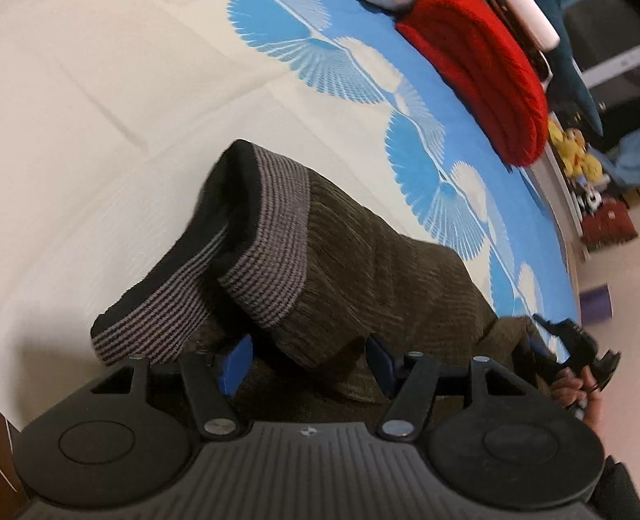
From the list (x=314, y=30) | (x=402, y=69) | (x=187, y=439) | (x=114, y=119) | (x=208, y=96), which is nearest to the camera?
(x=187, y=439)

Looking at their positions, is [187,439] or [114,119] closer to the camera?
[187,439]

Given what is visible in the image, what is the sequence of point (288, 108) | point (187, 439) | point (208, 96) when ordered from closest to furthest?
point (187, 439)
point (208, 96)
point (288, 108)

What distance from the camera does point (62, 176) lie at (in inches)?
5.05

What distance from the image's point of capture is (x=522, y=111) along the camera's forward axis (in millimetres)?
574

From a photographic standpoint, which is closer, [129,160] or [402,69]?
[129,160]

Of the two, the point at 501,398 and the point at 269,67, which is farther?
the point at 269,67

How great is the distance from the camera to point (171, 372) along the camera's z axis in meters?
0.086

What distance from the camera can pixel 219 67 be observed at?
0.224 metres

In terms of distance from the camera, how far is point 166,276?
12.2 cm

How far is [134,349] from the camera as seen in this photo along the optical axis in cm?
10.6

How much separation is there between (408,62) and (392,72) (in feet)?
0.426

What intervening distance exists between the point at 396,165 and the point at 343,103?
98 mm

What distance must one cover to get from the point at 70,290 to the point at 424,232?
343 millimetres

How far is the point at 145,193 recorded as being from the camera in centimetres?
16.3

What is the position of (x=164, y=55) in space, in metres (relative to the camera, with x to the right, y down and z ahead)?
(-0.131, -0.177, 0.191)

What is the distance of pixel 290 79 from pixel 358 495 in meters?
0.330

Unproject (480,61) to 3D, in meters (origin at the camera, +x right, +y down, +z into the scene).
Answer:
(0.389, -0.481, 0.539)

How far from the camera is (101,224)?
14.1 centimetres

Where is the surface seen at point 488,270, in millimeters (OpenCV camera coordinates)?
(280, 15, 449)

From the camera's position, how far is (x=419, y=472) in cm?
4.5

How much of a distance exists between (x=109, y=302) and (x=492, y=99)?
0.854 metres

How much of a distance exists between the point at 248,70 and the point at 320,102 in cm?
8.5
